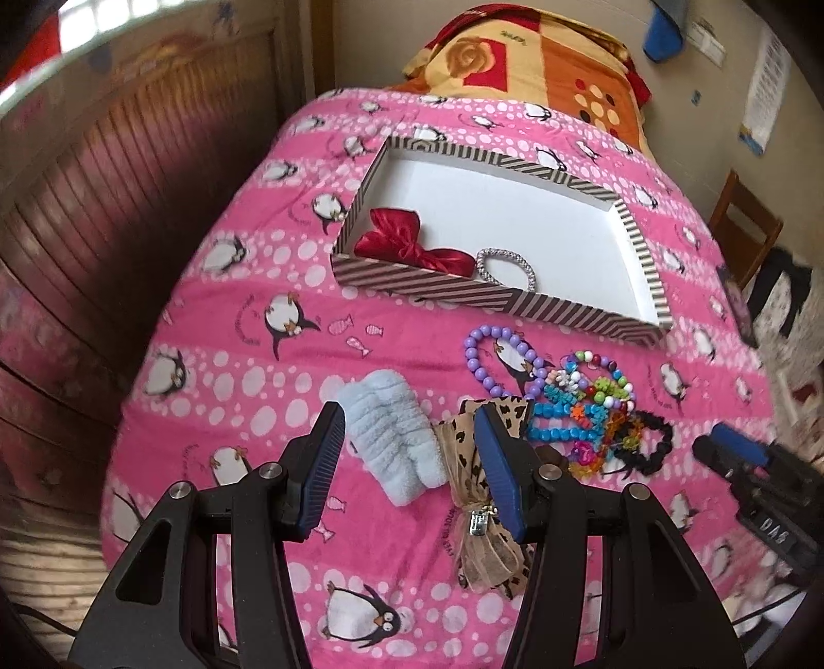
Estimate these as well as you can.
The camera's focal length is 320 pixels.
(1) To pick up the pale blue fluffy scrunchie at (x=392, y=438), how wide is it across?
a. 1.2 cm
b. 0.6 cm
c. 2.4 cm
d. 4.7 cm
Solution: d.
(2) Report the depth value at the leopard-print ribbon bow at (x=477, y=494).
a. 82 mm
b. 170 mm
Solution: b.
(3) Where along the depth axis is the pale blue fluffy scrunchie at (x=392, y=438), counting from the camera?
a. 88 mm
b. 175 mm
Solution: b.
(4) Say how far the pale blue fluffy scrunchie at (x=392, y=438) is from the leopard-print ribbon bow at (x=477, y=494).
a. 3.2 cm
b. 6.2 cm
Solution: b.
